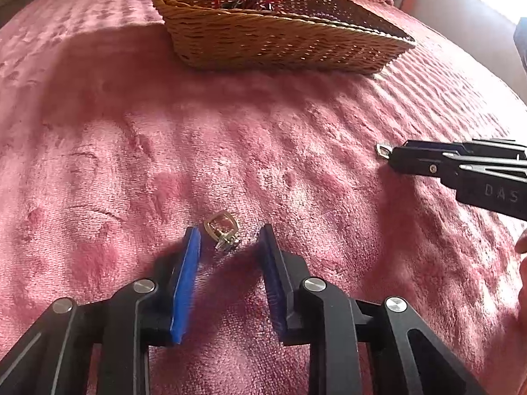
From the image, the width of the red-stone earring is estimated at 14 mm.
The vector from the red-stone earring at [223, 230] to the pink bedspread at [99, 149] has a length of 87 mm.
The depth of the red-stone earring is 126 mm.
